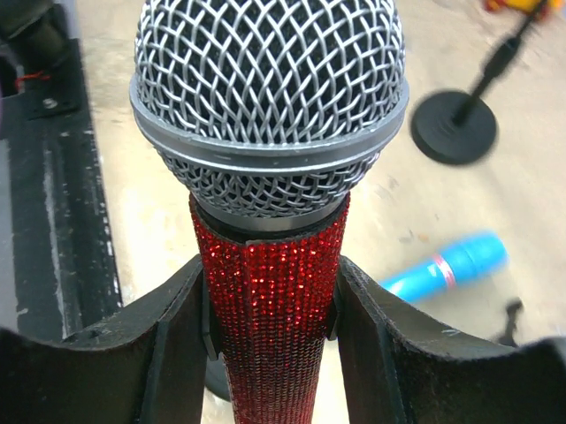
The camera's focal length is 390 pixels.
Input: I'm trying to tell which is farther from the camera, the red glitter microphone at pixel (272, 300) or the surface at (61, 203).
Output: the surface at (61, 203)
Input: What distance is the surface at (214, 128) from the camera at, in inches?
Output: around 2.5 in
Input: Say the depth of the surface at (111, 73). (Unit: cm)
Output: around 54.3 cm
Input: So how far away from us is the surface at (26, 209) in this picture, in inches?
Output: around 18.1 in
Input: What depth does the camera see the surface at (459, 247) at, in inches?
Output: around 15.9 in
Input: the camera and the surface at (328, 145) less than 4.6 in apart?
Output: yes
